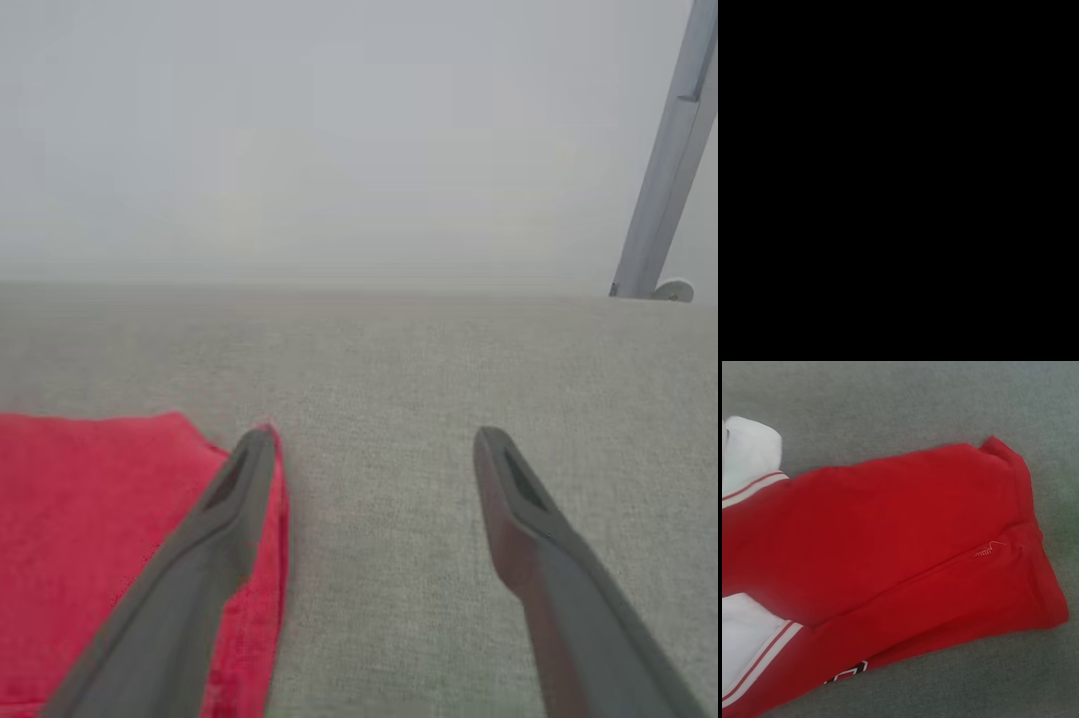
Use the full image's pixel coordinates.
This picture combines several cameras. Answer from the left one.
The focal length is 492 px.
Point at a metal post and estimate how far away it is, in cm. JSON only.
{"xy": [673, 150], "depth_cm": 47.7}
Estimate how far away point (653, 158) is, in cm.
47.4
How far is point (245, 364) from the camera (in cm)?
31.2
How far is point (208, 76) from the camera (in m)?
0.456
